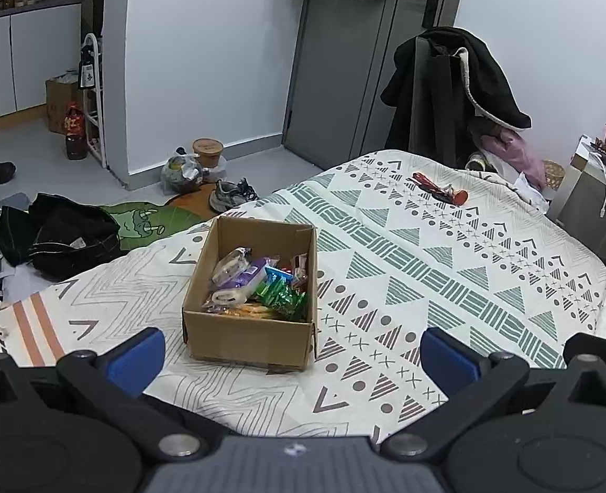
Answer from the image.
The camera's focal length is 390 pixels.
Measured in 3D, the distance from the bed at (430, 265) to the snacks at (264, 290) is 346 mm.
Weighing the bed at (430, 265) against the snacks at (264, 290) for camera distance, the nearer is the snacks.
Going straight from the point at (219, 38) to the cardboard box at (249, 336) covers 1469 mm.
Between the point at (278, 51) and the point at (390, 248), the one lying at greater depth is the point at (278, 51).
